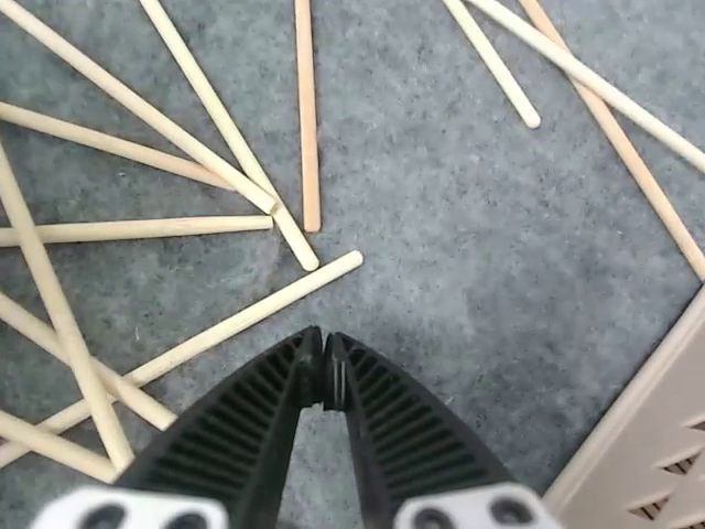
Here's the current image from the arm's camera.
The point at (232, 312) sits nineteen centimetres from the camera.
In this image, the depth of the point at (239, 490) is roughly eight centimetres.
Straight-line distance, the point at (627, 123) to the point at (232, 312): twenty centimetres.
